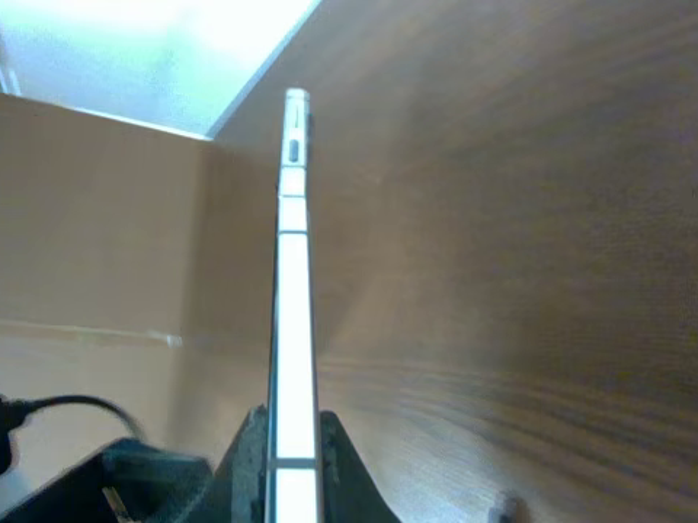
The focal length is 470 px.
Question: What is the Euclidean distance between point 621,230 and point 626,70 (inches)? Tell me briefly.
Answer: The straight-line distance between point 621,230 and point 626,70 is 2.6 in.

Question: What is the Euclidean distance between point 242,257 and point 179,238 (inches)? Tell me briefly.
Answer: The straight-line distance between point 242,257 and point 179,238 is 14.6 in.

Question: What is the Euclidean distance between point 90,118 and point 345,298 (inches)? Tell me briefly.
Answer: The straight-line distance between point 90,118 and point 345,298 is 29.7 in.

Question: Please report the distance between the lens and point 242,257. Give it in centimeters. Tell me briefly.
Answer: Seen from the camera, point 242,257 lies at a depth of 61.9 cm.

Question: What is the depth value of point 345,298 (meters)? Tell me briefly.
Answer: Point 345,298 is at a depth of 0.373 m.

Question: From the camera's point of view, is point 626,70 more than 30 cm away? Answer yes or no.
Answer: no

